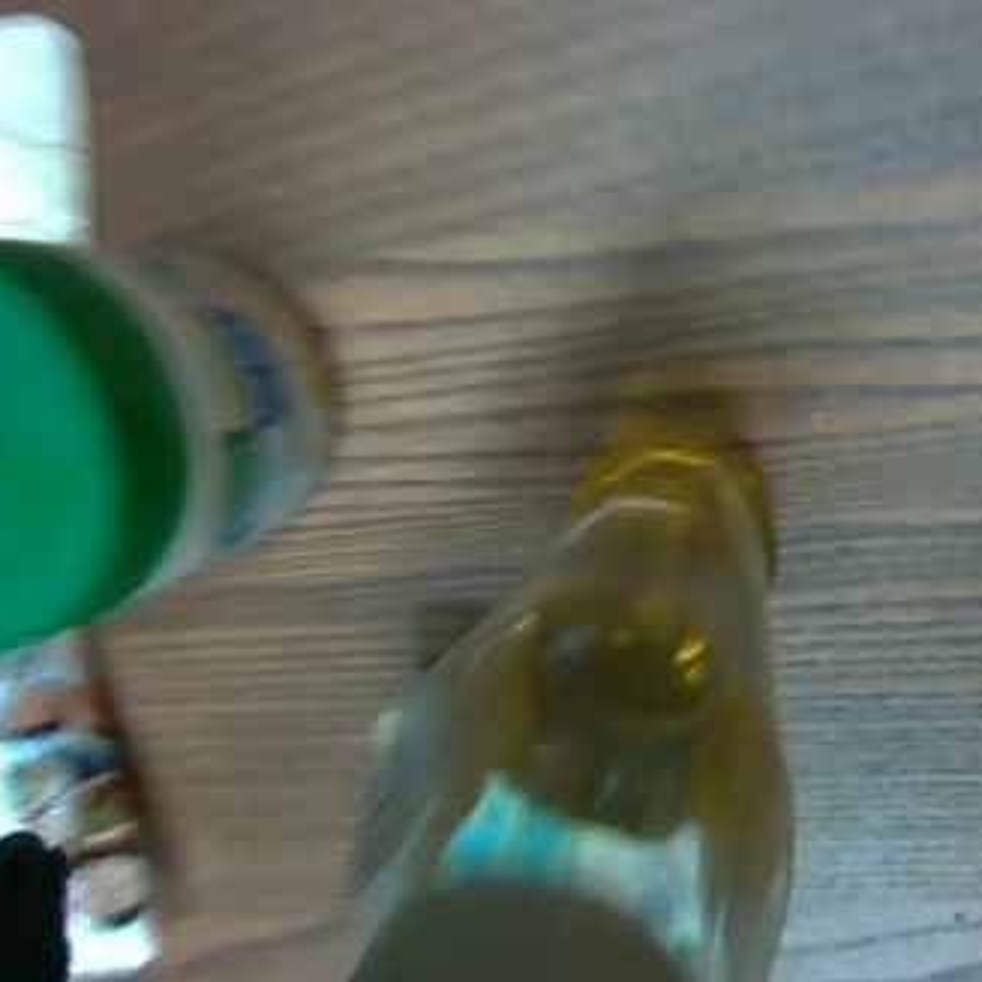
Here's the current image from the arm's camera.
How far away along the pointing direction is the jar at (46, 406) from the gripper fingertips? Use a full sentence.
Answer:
Projected onto the approach axis, the distance from the fingertips to the jar at (46, 406) comes to 6.6 centimetres.
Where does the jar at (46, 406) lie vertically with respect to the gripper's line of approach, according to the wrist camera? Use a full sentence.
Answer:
In the gripper's frame, the jar at (46, 406) sits relative to its pointing line, up or down, at 2.9 centimetres up.
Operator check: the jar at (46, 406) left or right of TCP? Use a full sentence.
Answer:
Relative to the gripper, the jar at (46, 406) is on the left.
